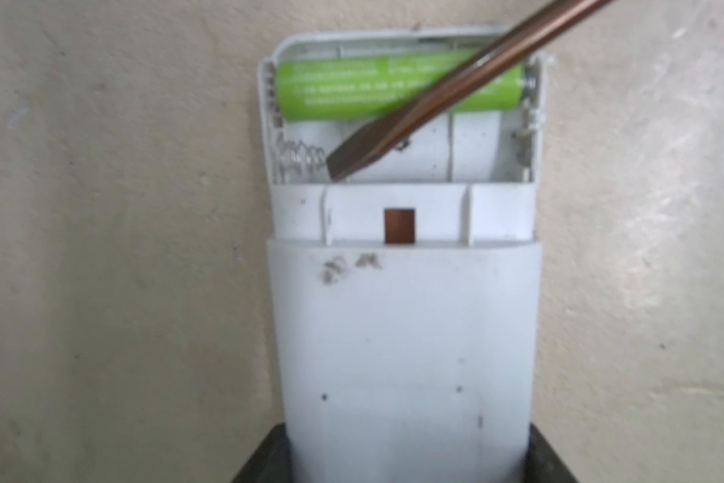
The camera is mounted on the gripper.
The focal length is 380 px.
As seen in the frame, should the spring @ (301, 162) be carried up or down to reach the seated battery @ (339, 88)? Up
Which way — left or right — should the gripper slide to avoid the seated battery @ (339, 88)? Right
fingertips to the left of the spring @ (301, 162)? No
